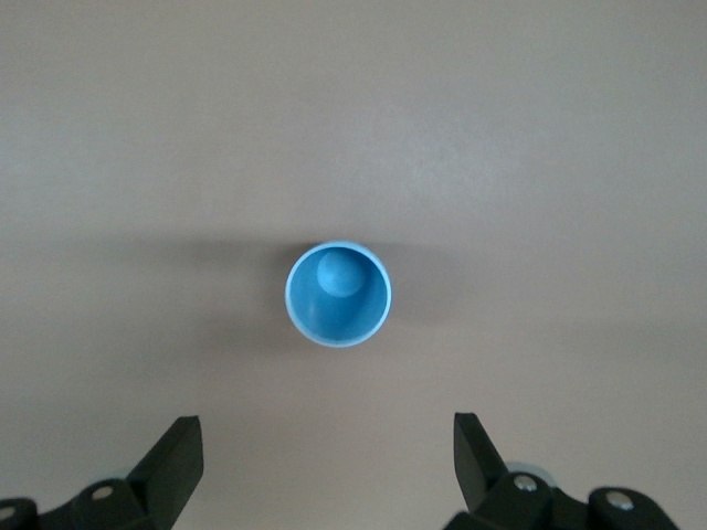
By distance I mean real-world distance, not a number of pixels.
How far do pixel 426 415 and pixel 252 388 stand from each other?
180mm

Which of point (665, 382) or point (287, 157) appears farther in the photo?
point (665, 382)

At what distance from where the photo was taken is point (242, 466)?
1.465 ft

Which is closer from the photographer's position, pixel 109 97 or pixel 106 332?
pixel 109 97

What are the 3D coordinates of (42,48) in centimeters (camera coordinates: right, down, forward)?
(-28.3, -19.8, 38.3)

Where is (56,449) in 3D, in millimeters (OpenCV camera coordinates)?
(-315, 193, 446)

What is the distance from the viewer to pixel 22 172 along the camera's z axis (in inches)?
15.78

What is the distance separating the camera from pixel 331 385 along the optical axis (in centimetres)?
43.1

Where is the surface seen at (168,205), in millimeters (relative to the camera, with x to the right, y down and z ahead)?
(-178, -58, 405)

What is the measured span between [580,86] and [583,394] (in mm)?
297

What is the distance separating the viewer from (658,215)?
400 mm

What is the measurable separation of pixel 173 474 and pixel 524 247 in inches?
14.25

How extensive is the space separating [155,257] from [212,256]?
2.22 inches

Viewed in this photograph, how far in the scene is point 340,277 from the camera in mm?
405

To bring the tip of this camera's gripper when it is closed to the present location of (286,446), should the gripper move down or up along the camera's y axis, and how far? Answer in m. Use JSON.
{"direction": "down", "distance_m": 0.127}

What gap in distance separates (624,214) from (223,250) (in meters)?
0.38

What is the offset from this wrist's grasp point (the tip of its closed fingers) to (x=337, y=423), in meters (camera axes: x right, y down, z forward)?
(-0.008, 0.101, 0.274)

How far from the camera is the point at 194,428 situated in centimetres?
14.4

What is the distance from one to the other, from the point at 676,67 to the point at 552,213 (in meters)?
0.16

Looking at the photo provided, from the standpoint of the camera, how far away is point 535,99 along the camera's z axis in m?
0.39

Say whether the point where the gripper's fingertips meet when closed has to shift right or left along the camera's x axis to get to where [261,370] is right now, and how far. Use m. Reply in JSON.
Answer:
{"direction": "left", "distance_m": 0.085}

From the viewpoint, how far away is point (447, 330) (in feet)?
1.38

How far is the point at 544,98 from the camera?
0.39 m

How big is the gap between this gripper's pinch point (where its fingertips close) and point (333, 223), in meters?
0.26
